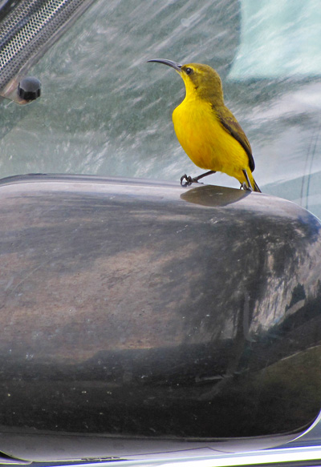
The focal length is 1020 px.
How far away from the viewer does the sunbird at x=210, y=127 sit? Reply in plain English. 51.8 cm from the camera.
